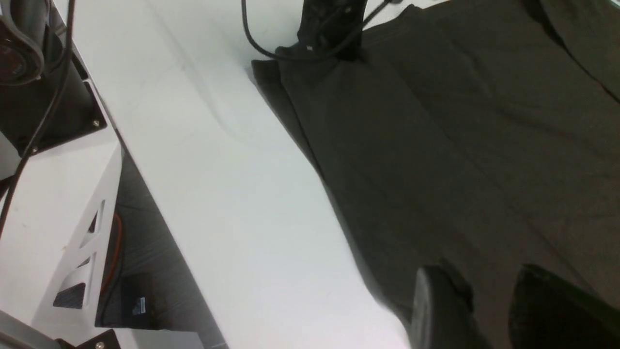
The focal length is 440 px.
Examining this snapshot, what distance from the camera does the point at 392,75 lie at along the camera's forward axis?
54.4 cm

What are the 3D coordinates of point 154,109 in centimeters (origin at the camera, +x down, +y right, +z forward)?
(-8.5, -19.1, 51.2)

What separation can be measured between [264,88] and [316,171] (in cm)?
13.5

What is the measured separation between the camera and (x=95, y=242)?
532 mm

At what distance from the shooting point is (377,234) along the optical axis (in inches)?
16.96

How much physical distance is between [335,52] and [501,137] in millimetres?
213

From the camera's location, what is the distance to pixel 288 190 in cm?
45.7

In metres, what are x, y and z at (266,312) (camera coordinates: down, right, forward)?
(0.115, -0.046, 0.389)

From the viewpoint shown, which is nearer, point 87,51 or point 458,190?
point 458,190

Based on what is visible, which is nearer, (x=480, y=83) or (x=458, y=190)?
(x=458, y=190)

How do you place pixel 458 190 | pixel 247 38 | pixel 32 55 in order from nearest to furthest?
1. pixel 32 55
2. pixel 458 190
3. pixel 247 38

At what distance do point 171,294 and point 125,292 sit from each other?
0.12 meters

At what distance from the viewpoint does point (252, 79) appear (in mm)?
541

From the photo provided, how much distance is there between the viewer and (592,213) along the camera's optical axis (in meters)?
0.45

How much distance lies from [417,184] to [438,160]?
41 mm

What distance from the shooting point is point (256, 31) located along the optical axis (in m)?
0.59

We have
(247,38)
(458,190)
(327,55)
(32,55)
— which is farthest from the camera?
(247,38)

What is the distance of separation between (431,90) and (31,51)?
0.41 m

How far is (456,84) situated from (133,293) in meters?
0.94

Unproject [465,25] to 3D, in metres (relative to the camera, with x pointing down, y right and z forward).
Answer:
(-0.213, 0.198, 0.598)

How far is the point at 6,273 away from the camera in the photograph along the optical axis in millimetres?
456

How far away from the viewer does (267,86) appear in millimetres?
533

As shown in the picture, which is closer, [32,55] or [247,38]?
[32,55]
